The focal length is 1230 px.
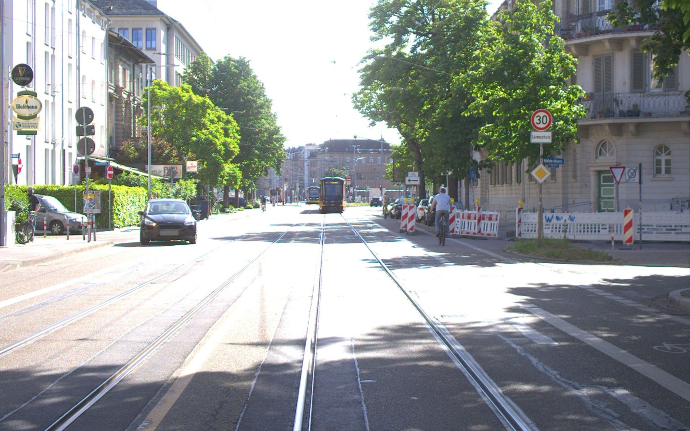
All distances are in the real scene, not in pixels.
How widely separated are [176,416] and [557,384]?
10.9 feet

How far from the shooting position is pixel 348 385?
1012 centimetres

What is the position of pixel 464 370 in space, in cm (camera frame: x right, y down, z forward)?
(109, 141, 1093)

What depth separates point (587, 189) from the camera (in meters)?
51.9

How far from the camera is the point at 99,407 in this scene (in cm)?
896

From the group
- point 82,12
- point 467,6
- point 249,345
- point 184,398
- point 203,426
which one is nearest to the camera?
point 203,426

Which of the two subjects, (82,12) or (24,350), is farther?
(82,12)

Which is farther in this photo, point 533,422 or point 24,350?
point 24,350

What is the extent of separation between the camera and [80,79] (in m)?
75.3

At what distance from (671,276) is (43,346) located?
15.7 metres

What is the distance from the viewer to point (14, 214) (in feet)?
119

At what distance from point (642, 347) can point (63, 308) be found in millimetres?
8060

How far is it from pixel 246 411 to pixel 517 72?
94.1 ft

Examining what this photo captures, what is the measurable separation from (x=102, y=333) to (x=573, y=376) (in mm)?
5674

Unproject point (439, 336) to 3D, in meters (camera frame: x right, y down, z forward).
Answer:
(1.08, 1.38, 13.76)

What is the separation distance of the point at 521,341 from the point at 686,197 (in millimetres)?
36120

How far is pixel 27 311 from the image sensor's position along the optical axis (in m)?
16.6

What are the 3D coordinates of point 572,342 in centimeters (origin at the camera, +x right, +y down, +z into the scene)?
(243, 138, 1306)

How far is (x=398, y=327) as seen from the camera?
1470 centimetres

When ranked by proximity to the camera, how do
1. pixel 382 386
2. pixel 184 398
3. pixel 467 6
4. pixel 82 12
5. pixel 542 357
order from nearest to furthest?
pixel 184 398
pixel 382 386
pixel 542 357
pixel 467 6
pixel 82 12

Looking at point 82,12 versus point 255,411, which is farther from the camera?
point 82,12

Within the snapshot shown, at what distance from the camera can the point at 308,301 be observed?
1805 cm

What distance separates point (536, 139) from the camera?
35732 mm
